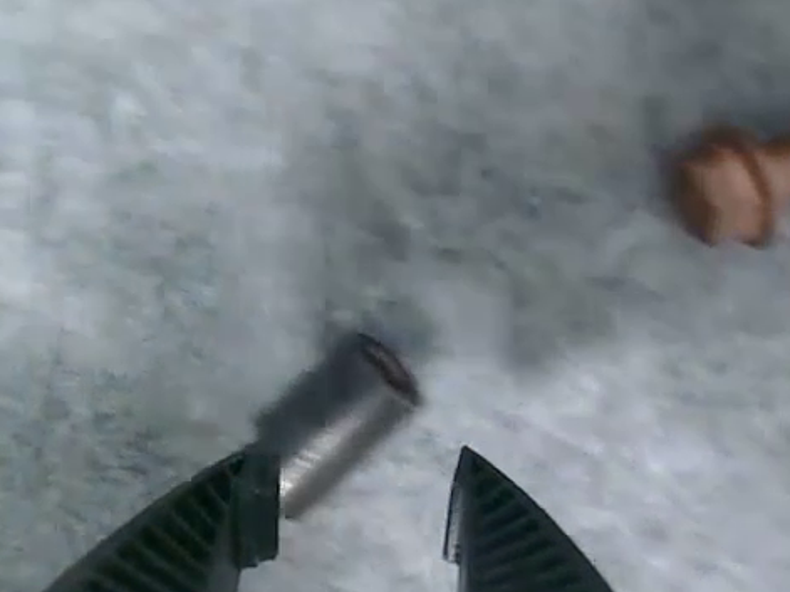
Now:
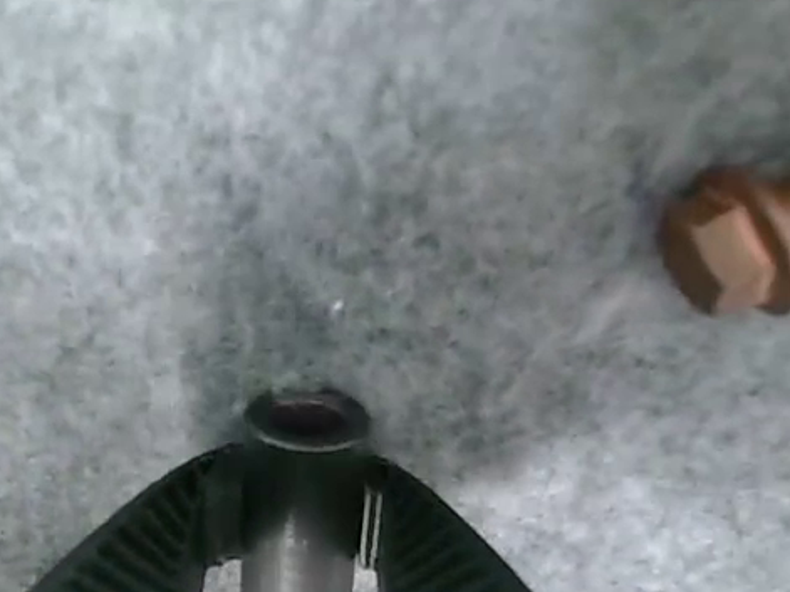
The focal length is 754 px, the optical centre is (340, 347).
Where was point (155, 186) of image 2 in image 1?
[278, 116]
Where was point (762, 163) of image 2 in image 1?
[754, 129]
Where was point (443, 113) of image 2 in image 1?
[506, 72]
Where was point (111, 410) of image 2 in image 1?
[217, 302]
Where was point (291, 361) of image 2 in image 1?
[373, 272]
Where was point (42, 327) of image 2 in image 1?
[169, 225]
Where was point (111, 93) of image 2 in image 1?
[249, 34]
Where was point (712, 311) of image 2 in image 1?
[709, 235]
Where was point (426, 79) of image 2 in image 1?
[495, 44]
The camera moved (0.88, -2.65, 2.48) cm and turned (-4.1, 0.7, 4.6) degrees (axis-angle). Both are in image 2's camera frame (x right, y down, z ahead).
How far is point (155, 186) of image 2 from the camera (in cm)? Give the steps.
Same point in image 1: (278, 116)
Lens distortion: small
Corrected for the turn = (278, 116) rotated by (4.1, -0.7, -4.6) degrees = (246, 62)
Disparity in y = 62 - 186 = -124 px
Pixels from centre = 62 - 347 = -285 px
Depth = (focal length · move down - pixels from centre · move ahead) / disparity = (754 · (-2.65) - (-285) · 2.48) / (-124) = (-1998.1 - (-706.8)) / (-124) = -1291.3 / (-124) = 10.4 cm
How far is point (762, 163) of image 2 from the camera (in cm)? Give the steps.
Same point in image 1: (754, 129)
Lens distortion: small
Corrected for the turn = (754, 129) rotated by (4.1, -0.7, -4.6) degrees = (731, 38)
Disparity in y = 38 - 163 = -125 px
Pixels from centre = 38 - 347 = -309 px
Depth = (focal length · move down - pixels from centre · move ahead) / disparity = (754 · (-2.65) - (-309) · 2.48) / (-125) = (-1998.1 - (-766.32)) / (-125) = -1231.78 / (-125) = 9.9 cm
